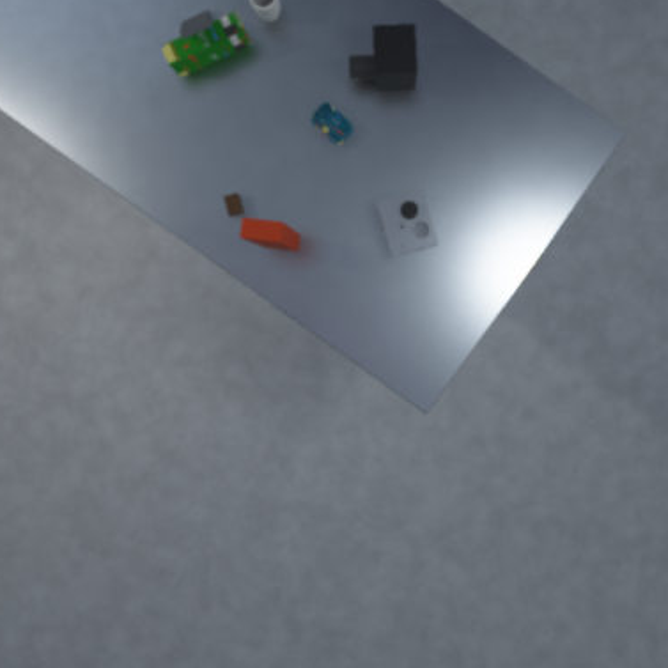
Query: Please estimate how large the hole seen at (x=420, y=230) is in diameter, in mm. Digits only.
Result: 28
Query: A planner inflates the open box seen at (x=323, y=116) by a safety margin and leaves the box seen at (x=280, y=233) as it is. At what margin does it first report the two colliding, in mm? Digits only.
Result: 165
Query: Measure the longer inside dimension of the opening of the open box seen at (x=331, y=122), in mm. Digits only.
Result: 63
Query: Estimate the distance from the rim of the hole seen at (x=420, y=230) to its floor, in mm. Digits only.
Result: 16
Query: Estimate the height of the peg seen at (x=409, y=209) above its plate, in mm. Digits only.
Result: 9
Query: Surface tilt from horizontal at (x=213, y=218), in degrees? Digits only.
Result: 0
